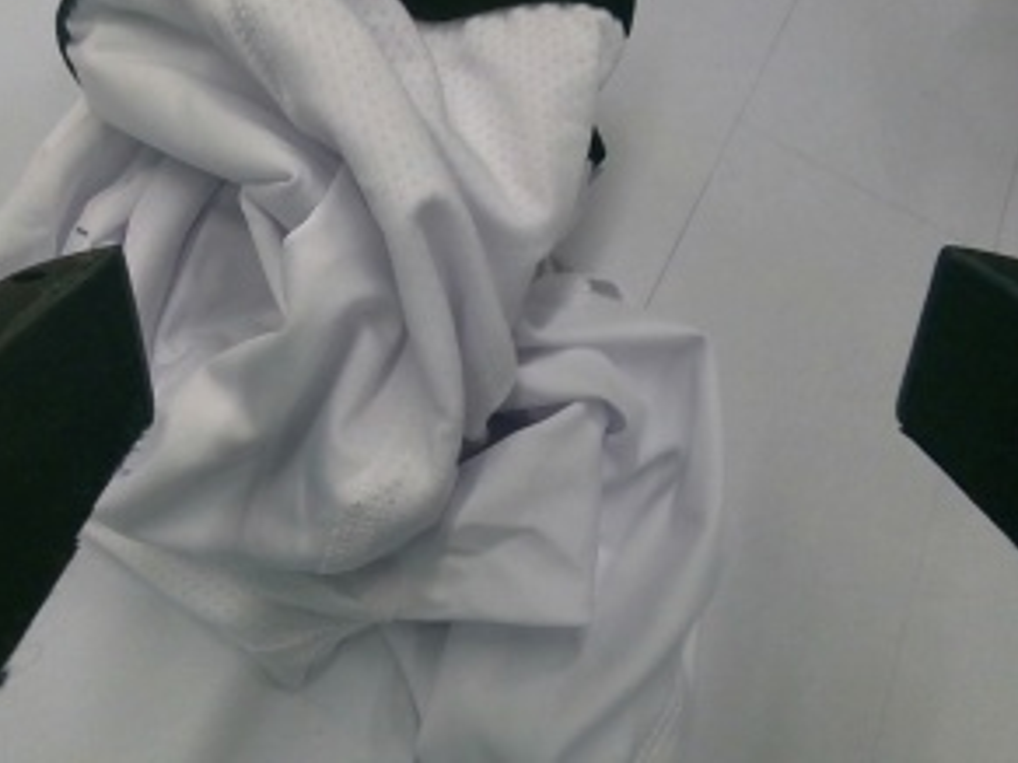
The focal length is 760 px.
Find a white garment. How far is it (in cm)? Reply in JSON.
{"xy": [421, 470], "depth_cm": 12.4}
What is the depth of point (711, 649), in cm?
17.8
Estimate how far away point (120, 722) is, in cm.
15.4
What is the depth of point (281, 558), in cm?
12.9
